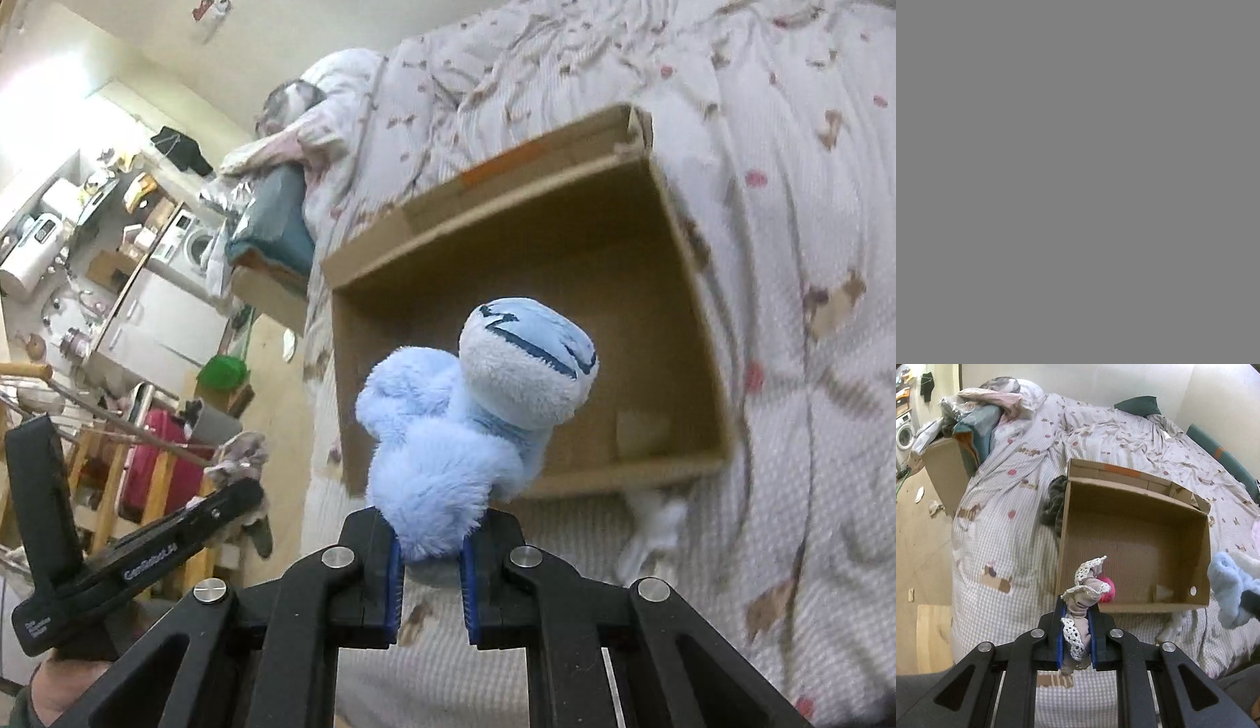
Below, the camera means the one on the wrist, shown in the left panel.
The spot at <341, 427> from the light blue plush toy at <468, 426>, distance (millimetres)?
The estimated distance from the light blue plush toy at <468, 426> to the spot at <341, 427> is 249 millimetres.
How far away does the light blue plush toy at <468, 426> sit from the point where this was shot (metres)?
The light blue plush toy at <468, 426> lies at roughly 0.107 metres from the camera.
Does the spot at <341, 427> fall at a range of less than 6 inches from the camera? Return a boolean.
False
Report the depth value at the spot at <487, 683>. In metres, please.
Seen from the camera, the spot at <487, 683> lies at a depth of 0.240 metres.
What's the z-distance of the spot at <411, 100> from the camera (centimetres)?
The distance from the camera to the spot at <411, 100> is 82.8 centimetres.
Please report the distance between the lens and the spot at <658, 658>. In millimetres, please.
The range from the camera to the spot at <658, 658> is 49 millimetres.
